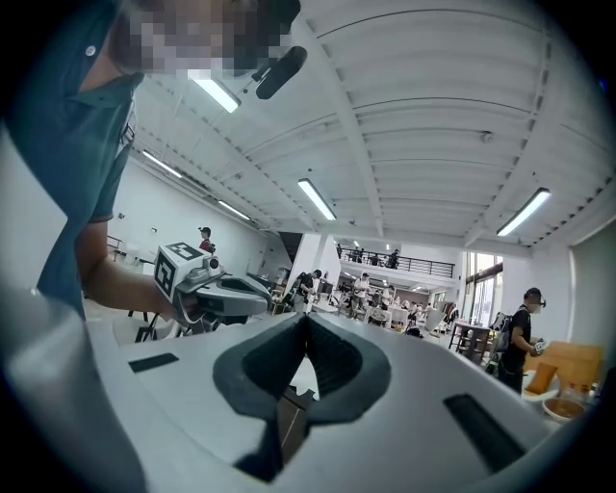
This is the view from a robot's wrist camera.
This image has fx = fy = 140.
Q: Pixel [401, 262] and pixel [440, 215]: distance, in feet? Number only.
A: 11.5
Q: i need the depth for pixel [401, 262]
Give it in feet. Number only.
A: 16.3
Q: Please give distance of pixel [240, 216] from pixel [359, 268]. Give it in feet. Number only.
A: 16.2
